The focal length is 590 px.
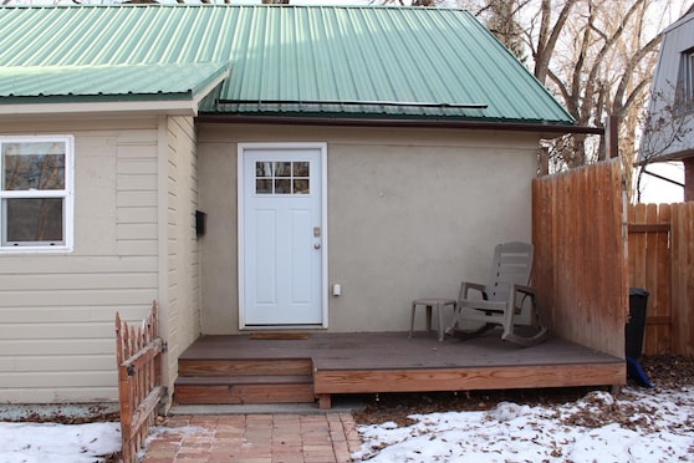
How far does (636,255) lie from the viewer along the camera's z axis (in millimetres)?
6657

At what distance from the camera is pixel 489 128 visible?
6.56 m

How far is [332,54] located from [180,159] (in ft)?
11.1

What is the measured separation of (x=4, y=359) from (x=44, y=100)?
2.16 m

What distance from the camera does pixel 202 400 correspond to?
5062 millimetres

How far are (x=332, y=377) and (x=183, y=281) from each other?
1.72m

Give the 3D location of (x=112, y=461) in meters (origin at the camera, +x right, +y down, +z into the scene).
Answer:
(-1.57, 1.53, 3.91)

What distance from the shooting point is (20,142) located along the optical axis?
4.85 metres

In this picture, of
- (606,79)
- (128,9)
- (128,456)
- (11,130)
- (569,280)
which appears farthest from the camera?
(606,79)

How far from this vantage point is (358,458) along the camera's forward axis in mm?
3985

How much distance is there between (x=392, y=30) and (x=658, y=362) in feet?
18.8

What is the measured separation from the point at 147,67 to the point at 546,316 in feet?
16.0

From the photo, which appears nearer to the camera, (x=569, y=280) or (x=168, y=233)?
(x=168, y=233)

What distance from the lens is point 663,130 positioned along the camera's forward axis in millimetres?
11433

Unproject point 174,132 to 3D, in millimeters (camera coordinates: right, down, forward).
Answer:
(-1506, -864, 5142)

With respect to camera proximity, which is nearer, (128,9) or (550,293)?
(550,293)

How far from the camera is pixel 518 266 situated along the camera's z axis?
6222 mm

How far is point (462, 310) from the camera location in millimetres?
6622

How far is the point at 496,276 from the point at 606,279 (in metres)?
1.28

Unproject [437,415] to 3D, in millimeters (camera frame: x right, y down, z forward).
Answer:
(737, 1502, 4882)

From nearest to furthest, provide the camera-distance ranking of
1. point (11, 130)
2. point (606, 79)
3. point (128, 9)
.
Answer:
point (11, 130), point (128, 9), point (606, 79)

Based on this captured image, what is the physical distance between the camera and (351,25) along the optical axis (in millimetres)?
9064
